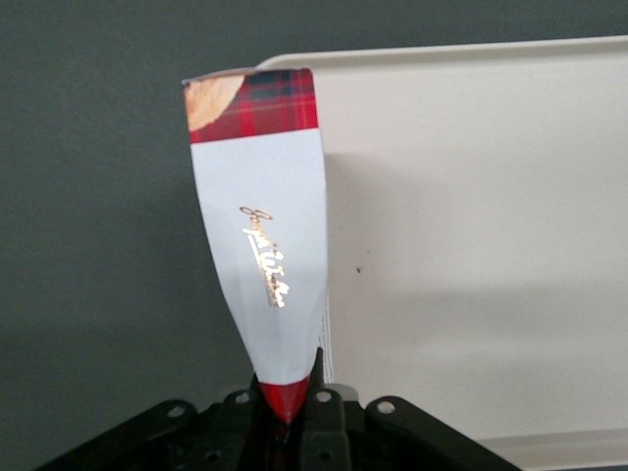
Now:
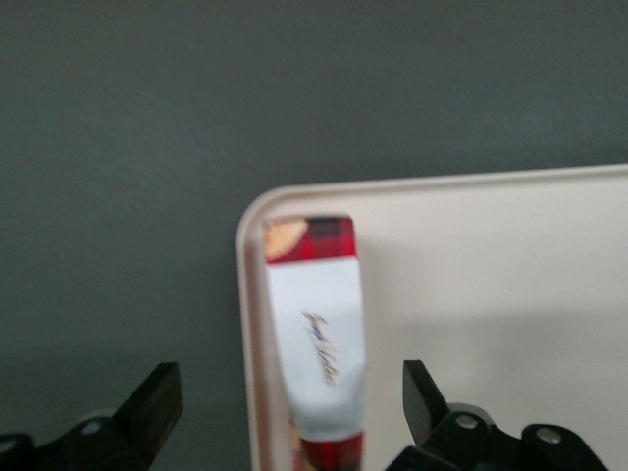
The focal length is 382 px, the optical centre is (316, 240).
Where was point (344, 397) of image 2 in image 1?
moved
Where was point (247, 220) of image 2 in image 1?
hidden
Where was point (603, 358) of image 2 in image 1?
[609, 247]
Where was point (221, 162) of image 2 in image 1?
[230, 51]
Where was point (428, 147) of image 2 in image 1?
[443, 34]
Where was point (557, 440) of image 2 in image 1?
on the gripper
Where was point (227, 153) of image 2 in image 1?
[236, 42]
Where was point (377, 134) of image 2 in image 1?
[391, 20]
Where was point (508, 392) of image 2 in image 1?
[517, 281]
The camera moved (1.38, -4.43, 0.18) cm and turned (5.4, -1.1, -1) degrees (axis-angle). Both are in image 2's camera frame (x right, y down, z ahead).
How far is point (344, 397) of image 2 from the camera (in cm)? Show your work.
Match in image 1: it moved, so can't triangulate
Depth ≈ 17.1 cm
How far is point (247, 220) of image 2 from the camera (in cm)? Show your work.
Match in image 1: hidden, so can't triangulate
Depth ≈ 23.2 cm
